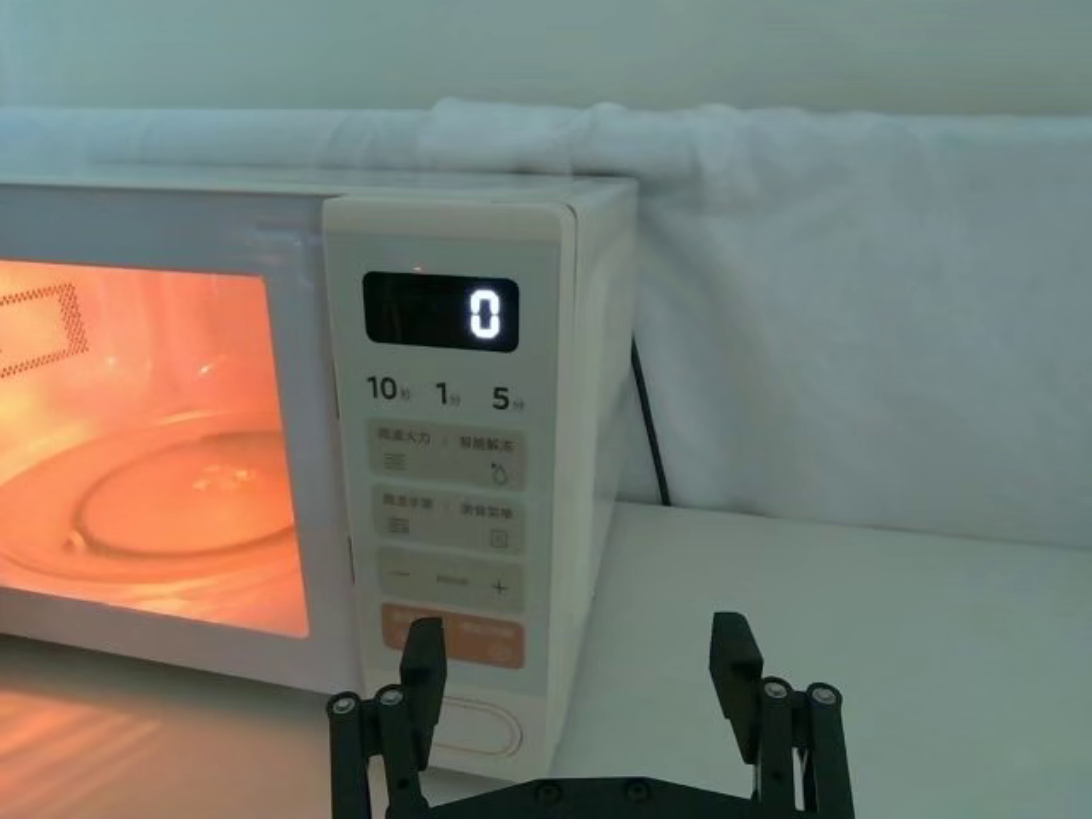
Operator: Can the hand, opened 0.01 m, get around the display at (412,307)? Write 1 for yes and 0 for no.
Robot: 0
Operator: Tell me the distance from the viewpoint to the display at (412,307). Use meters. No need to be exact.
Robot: 0.22 m.
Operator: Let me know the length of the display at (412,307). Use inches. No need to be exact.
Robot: 2 in.
